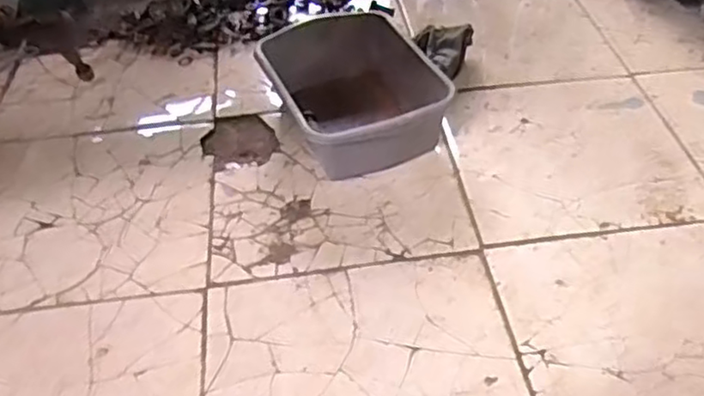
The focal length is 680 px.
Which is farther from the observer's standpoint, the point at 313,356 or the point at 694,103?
the point at 694,103

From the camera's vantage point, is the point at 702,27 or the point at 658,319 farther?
the point at 702,27

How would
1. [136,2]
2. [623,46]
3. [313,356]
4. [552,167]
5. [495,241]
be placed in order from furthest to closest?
[136,2]
[623,46]
[552,167]
[495,241]
[313,356]

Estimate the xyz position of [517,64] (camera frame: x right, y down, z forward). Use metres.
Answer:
(0.330, -0.264, 1.353)

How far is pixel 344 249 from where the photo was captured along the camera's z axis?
1.023 meters

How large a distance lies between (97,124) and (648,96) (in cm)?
102.8

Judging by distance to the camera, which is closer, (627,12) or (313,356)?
(313,356)

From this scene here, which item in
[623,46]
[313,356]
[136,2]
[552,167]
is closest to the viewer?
[313,356]

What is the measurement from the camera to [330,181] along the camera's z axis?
113.8 cm

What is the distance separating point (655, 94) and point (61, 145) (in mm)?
1087

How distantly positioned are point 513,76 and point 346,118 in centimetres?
33.5

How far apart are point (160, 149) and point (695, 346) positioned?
3.000ft

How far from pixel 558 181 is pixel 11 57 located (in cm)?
108.5

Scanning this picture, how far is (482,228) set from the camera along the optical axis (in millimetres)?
1028

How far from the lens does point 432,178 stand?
1114 millimetres

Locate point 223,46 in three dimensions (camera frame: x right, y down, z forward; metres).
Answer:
(-0.258, -0.306, 1.430)

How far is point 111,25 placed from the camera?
1.532 metres

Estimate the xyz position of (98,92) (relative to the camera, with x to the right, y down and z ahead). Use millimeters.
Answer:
(-484, -201, 1362)

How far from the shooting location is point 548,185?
1.091 metres

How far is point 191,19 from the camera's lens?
58.72 inches

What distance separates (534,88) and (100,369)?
0.895 metres

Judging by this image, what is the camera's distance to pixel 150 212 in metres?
1.111

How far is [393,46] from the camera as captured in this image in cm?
130.0
